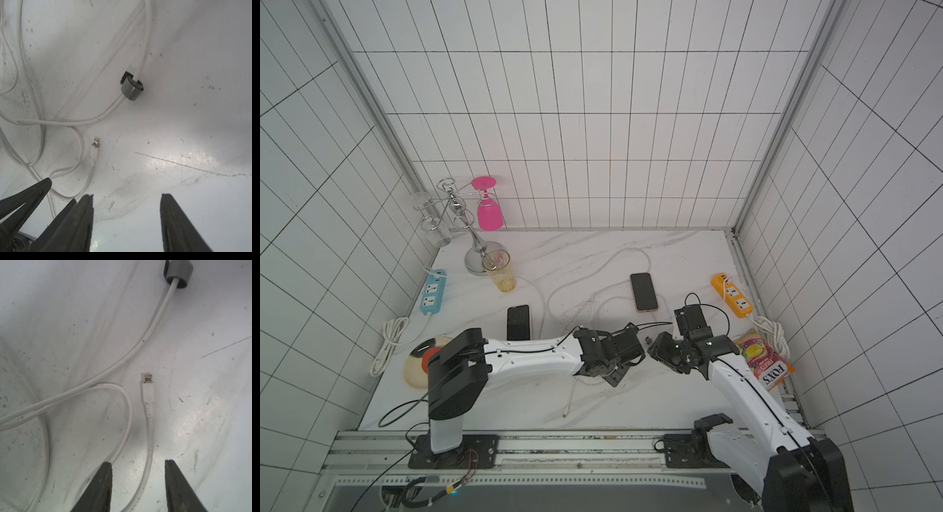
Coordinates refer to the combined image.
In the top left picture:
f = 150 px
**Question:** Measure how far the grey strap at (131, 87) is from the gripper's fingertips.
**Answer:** The gap is 3.2 inches.

